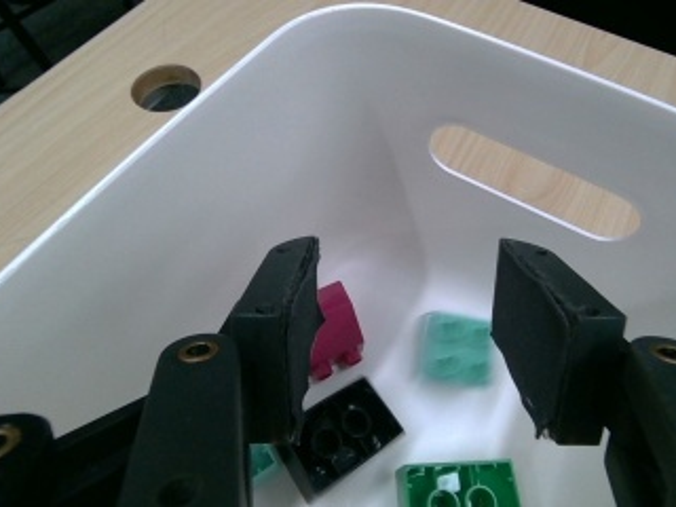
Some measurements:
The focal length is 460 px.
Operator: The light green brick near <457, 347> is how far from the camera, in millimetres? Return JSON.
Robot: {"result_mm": 231}
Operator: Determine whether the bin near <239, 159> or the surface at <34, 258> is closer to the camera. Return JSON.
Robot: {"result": "surface at <34, 258>"}
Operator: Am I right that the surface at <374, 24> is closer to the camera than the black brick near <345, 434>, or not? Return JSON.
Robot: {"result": true}
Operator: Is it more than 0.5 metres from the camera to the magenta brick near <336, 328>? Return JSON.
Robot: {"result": false}
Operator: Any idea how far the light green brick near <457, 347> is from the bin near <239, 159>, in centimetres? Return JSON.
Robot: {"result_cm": 14.5}
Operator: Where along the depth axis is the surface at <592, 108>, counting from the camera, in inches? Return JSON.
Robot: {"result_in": 5.2}
